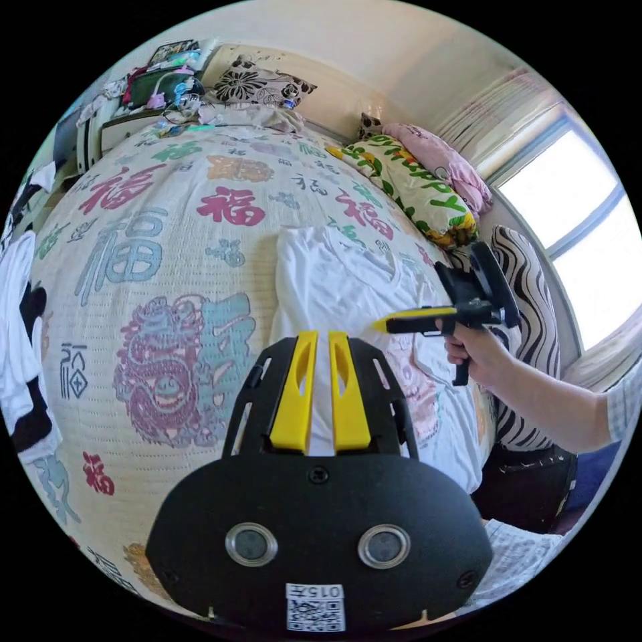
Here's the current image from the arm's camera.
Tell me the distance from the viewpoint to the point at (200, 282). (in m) 0.187 m
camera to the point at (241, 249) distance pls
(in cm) 23.2 cm
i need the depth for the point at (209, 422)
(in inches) 5.6 in
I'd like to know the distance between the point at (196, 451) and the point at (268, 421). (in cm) 13.6 cm
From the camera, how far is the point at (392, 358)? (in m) 0.283 m
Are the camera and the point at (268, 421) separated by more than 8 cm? nope
